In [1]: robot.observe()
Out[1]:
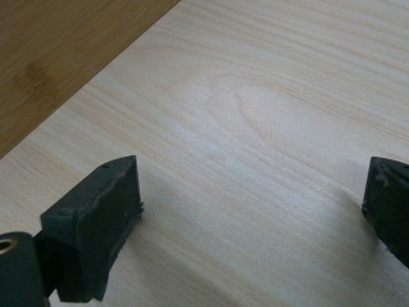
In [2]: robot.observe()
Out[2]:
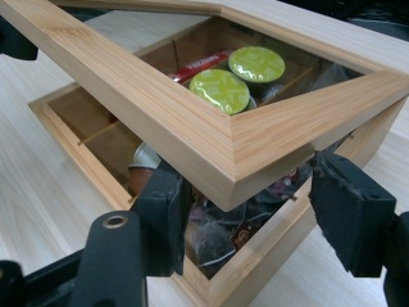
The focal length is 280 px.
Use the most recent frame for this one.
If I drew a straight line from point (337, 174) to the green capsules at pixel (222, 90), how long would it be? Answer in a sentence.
From point (337, 174) to the green capsules at pixel (222, 90) it is 17.9 centimetres.
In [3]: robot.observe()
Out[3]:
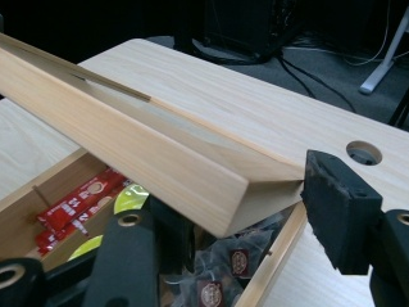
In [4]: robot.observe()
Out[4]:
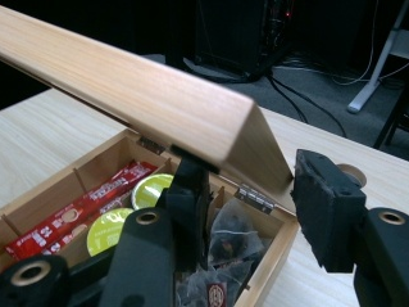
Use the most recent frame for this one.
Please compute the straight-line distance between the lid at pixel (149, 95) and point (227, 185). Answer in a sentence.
The straight-line distance between the lid at pixel (149, 95) and point (227, 185) is 22.2 centimetres.
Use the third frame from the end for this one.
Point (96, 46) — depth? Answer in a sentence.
From where the picture was taken, point (96, 46) is about 14.2 centimetres away.
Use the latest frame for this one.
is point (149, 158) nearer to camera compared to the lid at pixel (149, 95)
No
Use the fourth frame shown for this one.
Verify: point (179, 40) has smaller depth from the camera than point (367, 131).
No
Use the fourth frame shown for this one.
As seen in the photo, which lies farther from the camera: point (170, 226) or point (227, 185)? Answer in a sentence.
Between point (170, 226) and point (227, 185), the object deeper in the scene is point (227, 185).
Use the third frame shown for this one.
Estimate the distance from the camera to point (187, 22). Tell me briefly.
Point (187, 22) has a depth from the camera of 162.6 centimetres.
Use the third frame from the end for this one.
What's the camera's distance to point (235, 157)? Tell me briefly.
Point (235, 157) sits 8.0 centimetres from the camera.
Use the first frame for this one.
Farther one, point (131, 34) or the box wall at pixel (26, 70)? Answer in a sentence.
As for point (131, 34) and the box wall at pixel (26, 70), the farther away is point (131, 34).
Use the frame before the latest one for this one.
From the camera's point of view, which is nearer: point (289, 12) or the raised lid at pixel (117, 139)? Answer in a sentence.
Checking point (289, 12) against the raised lid at pixel (117, 139), the one with less depth is the raised lid at pixel (117, 139).
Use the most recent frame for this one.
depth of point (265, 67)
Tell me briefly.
In camera coordinates, point (265, 67) has a depth of 180.7 centimetres.
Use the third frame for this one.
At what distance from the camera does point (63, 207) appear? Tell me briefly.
Point (63, 207) has a depth from the camera of 27.5 centimetres.
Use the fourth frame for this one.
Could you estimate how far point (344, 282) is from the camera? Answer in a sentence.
The distance between the camera and point (344, 282) comes out to 27.6 centimetres.
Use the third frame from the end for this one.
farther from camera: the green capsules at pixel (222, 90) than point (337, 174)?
Yes
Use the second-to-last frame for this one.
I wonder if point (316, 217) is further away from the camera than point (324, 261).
No
